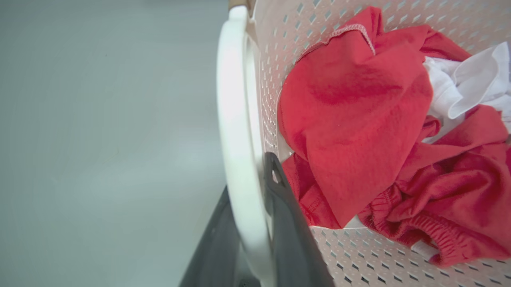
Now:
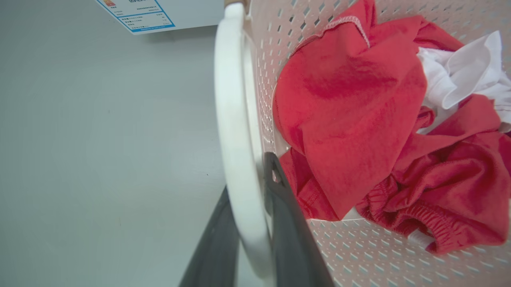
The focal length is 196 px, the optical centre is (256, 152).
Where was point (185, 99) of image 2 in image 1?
[189, 33]
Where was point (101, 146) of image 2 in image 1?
[132, 65]
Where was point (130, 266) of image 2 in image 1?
[153, 147]
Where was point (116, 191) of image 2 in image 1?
[143, 95]
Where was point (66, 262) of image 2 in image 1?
[106, 148]
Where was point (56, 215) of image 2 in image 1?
[99, 114]
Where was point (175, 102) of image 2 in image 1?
[182, 35]
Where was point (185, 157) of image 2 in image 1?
[190, 70]
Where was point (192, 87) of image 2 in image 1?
[194, 24]
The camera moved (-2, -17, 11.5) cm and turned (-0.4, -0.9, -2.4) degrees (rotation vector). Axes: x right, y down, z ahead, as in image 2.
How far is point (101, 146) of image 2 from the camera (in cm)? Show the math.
In image 1: (132, 65)
Lens distortion: small
Without the rotation = (132, 65) rotated by (0.4, 0.9, 2.4) degrees = (140, 59)
Shift in y = 59 - 146 = -87 px
Pixels from centre = 59 - 152 = -93 px
Depth = (focal length * move down - pixels from centre * move ahead) / shift = (196 * (-17) - (-93) * 11.5) / (-87) = (-3332 - (-1069.5)) / (-87) = -2262.5 / (-87) = 26.0 cm
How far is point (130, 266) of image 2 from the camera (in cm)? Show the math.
In image 1: (153, 147)
Lens distortion: small
Without the rotation = (153, 147) rotated by (0.4, 0.9, 2.4) degrees = (157, 141)
Shift in y = 141 - 266 = -125 px
Pixels from centre = 141 - 152 = -11 px
Depth = (focal length * move down - pixels from centre * move ahead) / shift = (196 * (-17) - (-11) * 11.5) / (-125) = (-3332 - (-126.5)) / (-125) = -3205.5 / (-125) = 25.6 cm
